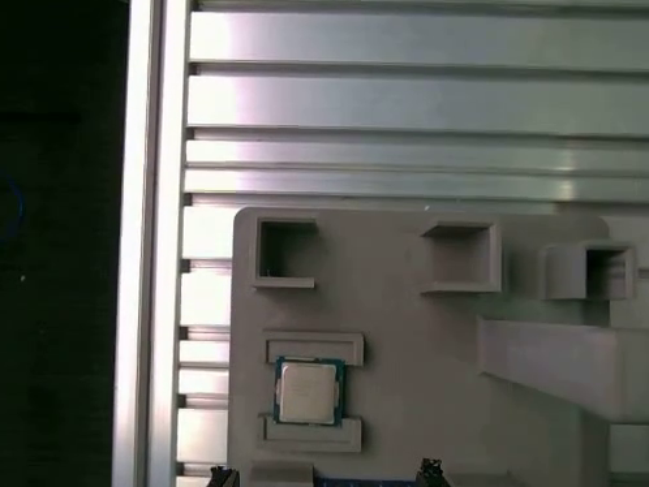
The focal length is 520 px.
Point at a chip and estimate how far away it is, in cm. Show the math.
Location: (308, 383)
Opposite edges: (275, 389), (341, 393)
Size in the image = √((341 - 275)² + (393 - 389)²) = 66 px
Physical size ≈ 3.6 cm
Depth = focal length · physical size / size in the image = 520 · 3.6 / 66 = 28.4 cm
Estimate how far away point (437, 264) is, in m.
0.297
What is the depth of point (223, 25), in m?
0.312
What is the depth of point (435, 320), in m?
0.296
